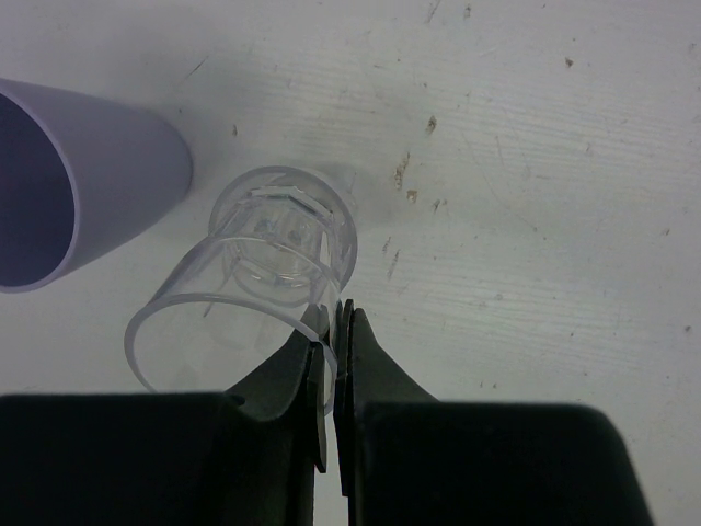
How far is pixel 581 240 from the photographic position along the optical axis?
0.750 ft

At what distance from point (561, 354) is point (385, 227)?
12.9 cm

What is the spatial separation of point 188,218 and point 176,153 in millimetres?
43

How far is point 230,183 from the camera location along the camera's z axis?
0.245 meters

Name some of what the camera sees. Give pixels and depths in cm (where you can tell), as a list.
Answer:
- lavender cup (77, 186): 14.4 cm
- clear glass cup (257, 285)

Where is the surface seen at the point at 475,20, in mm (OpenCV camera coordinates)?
(57, -118, 203)

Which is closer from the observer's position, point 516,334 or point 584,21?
point 584,21

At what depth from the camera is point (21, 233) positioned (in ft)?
0.607

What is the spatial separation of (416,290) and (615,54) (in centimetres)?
15.3

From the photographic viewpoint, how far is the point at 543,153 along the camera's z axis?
0.714 ft

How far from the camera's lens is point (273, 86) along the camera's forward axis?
22.5 cm

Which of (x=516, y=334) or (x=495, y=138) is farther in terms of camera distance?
(x=516, y=334)

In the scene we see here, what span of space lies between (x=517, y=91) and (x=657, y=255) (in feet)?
0.379

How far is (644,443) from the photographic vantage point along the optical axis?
26.1cm

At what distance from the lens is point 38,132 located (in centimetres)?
19.7

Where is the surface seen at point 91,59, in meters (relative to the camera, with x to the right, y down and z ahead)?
(-0.147, -0.114, 0.234)

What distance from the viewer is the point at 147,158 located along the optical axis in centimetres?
19.3
